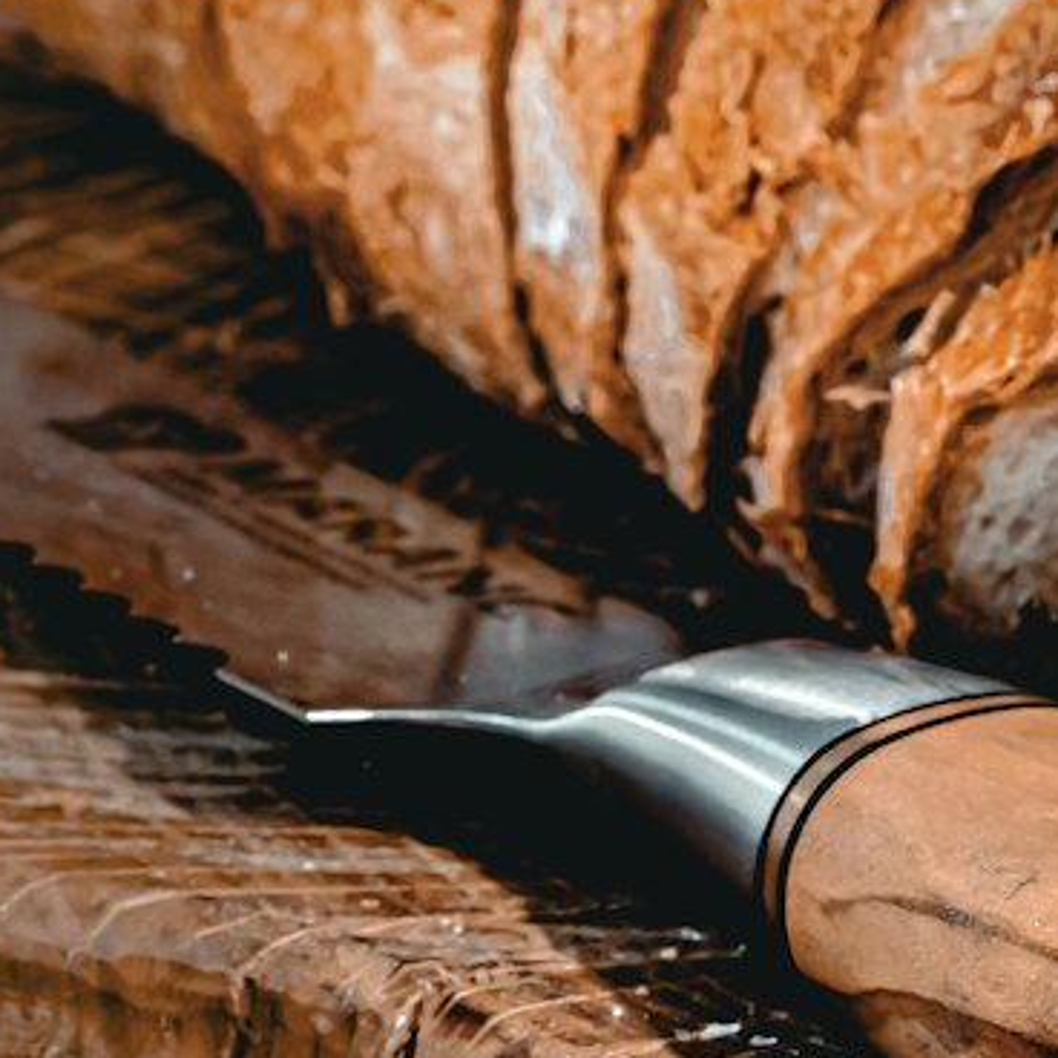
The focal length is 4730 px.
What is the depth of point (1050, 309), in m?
0.36
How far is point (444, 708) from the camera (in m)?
0.36
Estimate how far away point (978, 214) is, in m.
0.37
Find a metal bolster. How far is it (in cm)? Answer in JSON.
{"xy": [748, 743], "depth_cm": 33.8}
